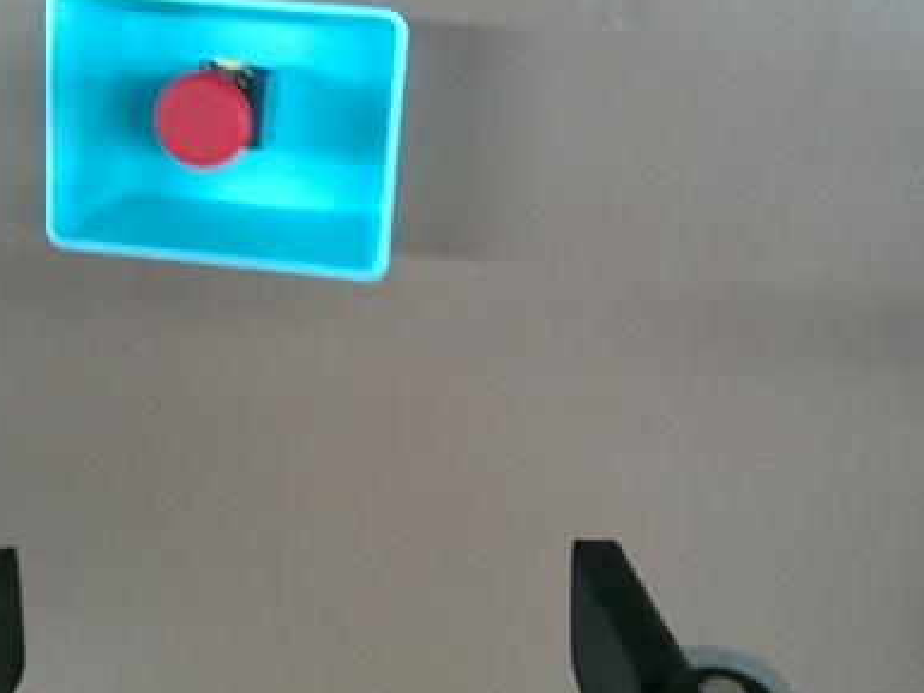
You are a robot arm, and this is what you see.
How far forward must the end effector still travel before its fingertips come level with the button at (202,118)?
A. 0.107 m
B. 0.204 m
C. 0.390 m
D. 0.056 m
B
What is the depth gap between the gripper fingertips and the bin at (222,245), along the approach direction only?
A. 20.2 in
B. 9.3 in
B
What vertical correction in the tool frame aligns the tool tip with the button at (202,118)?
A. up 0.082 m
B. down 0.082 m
A
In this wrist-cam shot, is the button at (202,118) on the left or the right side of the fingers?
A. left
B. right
A
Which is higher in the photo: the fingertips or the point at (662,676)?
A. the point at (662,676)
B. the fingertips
B
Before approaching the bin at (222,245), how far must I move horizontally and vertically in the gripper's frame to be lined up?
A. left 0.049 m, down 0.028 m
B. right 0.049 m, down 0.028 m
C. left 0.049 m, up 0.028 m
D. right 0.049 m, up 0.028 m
C
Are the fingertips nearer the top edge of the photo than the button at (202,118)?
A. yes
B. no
B
